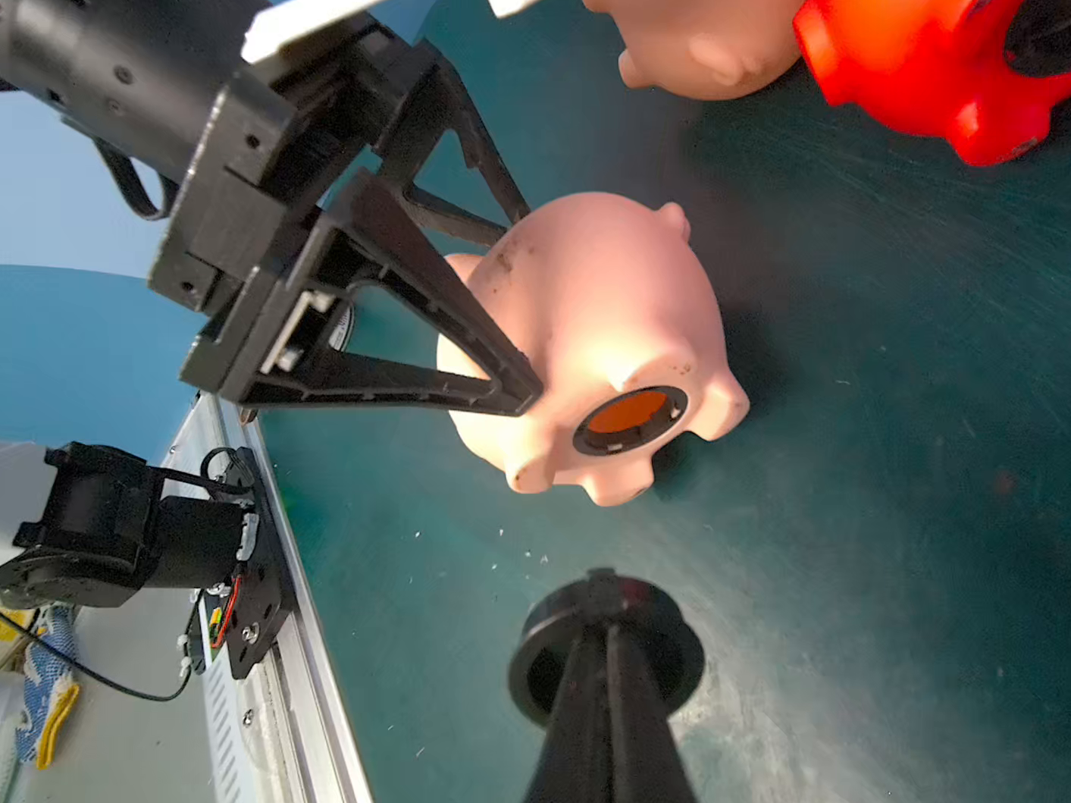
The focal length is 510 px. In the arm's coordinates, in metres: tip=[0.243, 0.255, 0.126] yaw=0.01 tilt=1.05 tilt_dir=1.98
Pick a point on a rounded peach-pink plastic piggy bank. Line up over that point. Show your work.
Rounded peach-pink plastic piggy bank: pixel (599, 312)
Going straight down, the gripper lands at: (780, 654)
Error right in the image ≈ -0.018 m
Error up in the image ≈ 0.093 m
Image right, in the arm's axes = (cos(yaw), sin(yaw)) = (cos(0.01), sin(0.01)) = (1.000, 0.010)
Image up, in the arm's axes = (-sin(yaw), cos(yaw)) = (-0.010, 1.000)
Move = error right × image right + error up × image up = -0.018 × (1.000, 0.010) + 0.093 × (-0.010, 1.000) = (-0.019, 0.093) m
New position = tip + move = (0.243, 0.255) + (-0.019, 0.093) = (0.224, 0.348) m
Distance to move = √((-0.019)² + 0.093²) = 0.095 m
Already lined up (within 0.02 m)? 0.095 ≥ 0.02, so no
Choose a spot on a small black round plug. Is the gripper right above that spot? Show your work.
Small black round plug: pixel (535, 672)
Going straight down, the gripper lands at: (780, 654)
Error right in the image ≈ -0.011 m
Error up in the image ≈ -0.002 m
Image right, in the arm's axes = (cos(yaw), sin(yaw)) = (cos(0.01), sin(0.01)) = (1.000, 0.010)
Image up, in the arm's axes = (-sin(yaw), cos(yaw)) = (-0.010, 1.000)
Move = error right × image right + error up × image up = -0.011 × (1.000, 0.010) + (-0.002) × (-0.010, 1.000) = (-0.011, -0.002) m
New position = tip + move = (0.243, 0.255) + (-0.011, -0.002) = (0.232, 0.253) m
Distance to move = √((-0.011)² + (-0.002)²) = 0.011 m
Lined up (within 0.02 m)? 0.011 < 0.02, so yes
